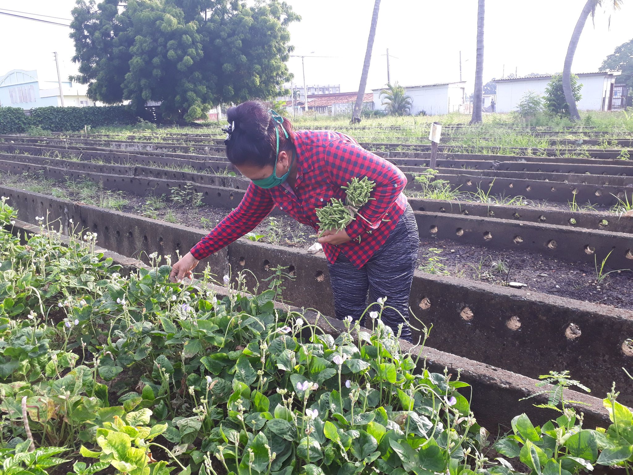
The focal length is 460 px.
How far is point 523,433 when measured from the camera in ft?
3.89

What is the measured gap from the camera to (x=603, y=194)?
18.9ft

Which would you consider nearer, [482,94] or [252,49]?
[482,94]

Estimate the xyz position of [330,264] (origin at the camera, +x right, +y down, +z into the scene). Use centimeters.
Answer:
(8, 16, 267)

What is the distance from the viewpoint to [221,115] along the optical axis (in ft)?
185

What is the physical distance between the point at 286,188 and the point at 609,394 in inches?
61.6

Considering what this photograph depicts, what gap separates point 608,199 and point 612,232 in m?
2.43

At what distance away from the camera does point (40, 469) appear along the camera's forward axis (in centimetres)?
108

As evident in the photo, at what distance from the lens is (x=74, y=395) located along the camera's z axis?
4.42ft

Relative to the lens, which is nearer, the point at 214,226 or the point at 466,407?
the point at 466,407

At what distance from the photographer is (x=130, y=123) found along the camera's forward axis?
3100cm

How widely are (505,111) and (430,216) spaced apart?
120ft

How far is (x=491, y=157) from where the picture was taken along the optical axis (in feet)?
28.5

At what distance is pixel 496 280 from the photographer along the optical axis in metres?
3.82

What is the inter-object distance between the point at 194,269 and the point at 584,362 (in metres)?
3.25

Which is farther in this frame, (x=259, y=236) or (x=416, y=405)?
(x=259, y=236)

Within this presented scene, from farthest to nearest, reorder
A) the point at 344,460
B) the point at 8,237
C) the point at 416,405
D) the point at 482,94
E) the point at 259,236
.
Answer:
the point at 482,94 > the point at 259,236 > the point at 8,237 > the point at 416,405 > the point at 344,460

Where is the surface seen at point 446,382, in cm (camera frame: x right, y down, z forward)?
(39, 43, 136)

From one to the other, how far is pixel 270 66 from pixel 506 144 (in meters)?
23.1

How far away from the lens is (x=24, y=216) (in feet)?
20.7

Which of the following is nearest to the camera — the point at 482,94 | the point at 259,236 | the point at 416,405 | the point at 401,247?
the point at 416,405

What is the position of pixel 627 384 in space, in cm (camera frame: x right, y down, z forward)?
(162, 77, 238)

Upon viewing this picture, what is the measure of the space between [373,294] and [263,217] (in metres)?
0.76
